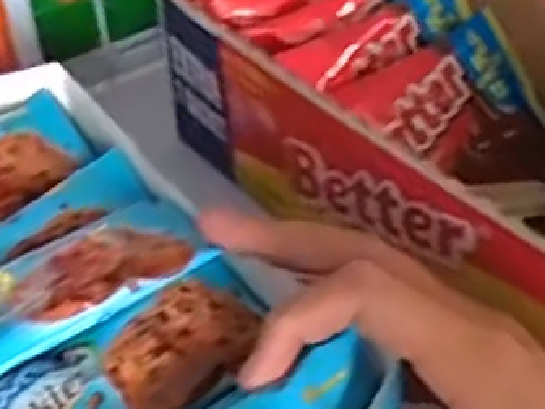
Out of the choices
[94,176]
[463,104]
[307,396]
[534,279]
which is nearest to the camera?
[307,396]

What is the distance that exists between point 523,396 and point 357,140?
0.110 meters

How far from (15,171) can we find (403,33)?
0.160m

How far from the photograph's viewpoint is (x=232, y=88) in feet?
1.300

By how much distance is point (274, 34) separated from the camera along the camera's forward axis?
0.389 meters

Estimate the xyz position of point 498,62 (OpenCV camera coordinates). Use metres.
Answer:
(0.093, -0.058, 0.404)

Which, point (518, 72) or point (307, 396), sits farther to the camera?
point (518, 72)

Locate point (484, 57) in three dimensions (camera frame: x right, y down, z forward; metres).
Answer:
(0.086, -0.060, 0.401)

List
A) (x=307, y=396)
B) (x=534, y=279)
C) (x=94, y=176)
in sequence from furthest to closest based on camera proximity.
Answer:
(x=94, y=176) > (x=534, y=279) > (x=307, y=396)

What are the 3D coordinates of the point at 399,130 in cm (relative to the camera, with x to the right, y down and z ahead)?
(4.8, -2.8, 37.0)

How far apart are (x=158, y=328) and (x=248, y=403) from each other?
45 millimetres

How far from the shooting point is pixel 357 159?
0.340 m

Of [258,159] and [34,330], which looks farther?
[258,159]

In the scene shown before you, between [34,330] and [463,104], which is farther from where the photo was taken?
[463,104]

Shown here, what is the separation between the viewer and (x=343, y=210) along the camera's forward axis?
366 millimetres

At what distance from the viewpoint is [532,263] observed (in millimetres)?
291

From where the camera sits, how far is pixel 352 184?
1.158 ft

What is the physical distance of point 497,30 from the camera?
40.5 centimetres

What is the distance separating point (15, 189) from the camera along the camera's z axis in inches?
13.67

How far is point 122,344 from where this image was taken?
28.6cm

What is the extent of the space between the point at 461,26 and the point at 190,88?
118 mm

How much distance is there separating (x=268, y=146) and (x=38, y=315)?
5.49 inches

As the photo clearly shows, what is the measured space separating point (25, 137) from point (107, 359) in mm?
114
